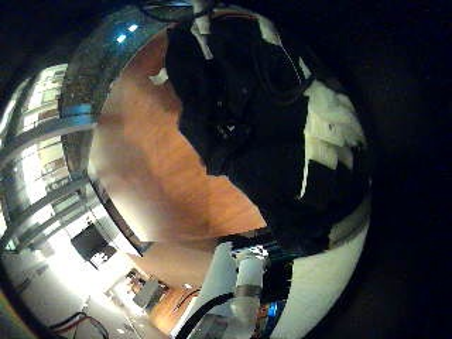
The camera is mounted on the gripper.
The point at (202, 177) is 0.0 cm above the table.
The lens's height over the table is 21.2 cm.
